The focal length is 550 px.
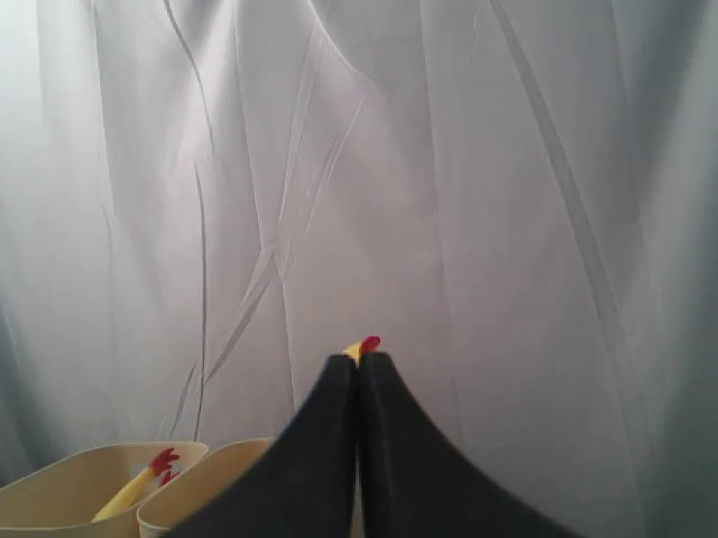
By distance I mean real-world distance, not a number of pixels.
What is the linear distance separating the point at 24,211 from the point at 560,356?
0.94m

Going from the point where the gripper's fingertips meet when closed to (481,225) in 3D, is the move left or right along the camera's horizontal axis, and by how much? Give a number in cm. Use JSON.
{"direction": "right", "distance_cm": 18.0}

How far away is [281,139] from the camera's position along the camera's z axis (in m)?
0.88

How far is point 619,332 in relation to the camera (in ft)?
2.46

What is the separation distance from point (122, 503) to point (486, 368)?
1.592ft

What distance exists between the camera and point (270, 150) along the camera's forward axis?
2.886ft

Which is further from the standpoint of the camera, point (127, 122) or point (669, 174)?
point (127, 122)

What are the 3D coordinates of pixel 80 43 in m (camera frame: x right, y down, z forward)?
(-0.479, -0.350, 0.965)

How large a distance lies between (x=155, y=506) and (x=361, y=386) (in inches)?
20.57

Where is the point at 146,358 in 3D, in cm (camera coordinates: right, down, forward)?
(-35.2, 18.9, 93.0)

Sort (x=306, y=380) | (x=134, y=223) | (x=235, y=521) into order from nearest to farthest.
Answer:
(x=235, y=521) → (x=306, y=380) → (x=134, y=223)

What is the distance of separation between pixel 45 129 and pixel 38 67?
11.0 cm

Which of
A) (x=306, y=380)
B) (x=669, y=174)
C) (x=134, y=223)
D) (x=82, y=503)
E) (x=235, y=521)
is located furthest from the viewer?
(x=134, y=223)

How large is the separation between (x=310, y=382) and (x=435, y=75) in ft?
1.65

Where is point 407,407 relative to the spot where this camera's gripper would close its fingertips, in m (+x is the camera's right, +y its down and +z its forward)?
(0.009, -0.005, -0.028)

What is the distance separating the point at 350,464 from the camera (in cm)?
8.7

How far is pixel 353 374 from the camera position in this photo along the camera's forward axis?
0.10 meters

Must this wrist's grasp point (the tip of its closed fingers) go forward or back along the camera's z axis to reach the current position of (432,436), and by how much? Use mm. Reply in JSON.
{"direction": "back", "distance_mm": 37}

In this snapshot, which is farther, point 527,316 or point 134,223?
point 134,223

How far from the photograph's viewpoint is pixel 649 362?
73.9 centimetres

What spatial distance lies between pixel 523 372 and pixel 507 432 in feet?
0.28

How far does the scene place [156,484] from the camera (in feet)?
2.15

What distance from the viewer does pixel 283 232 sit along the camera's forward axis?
873 millimetres

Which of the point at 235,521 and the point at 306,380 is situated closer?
the point at 235,521

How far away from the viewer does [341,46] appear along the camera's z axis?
0.85 meters

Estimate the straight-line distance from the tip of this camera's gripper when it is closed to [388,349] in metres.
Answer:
0.72

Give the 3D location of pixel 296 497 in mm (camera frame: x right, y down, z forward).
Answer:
(-7, 30, 67)
